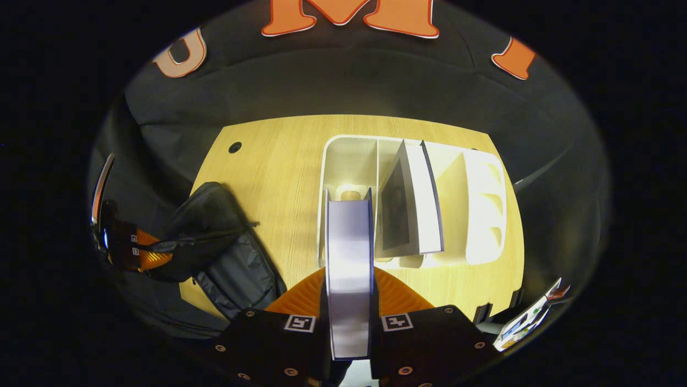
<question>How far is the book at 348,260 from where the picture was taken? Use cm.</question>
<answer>about 11.2 centimeters</answer>
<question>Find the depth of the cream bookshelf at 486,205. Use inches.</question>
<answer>about 9.8 inches</answer>
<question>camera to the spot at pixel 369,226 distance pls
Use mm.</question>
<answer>about 122 millimeters</answer>
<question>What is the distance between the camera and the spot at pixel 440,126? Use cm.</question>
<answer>about 55.1 centimeters</answer>
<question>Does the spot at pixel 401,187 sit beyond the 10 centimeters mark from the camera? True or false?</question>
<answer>true</answer>
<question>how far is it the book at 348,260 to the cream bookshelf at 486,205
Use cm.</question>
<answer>about 29.8 centimeters</answer>
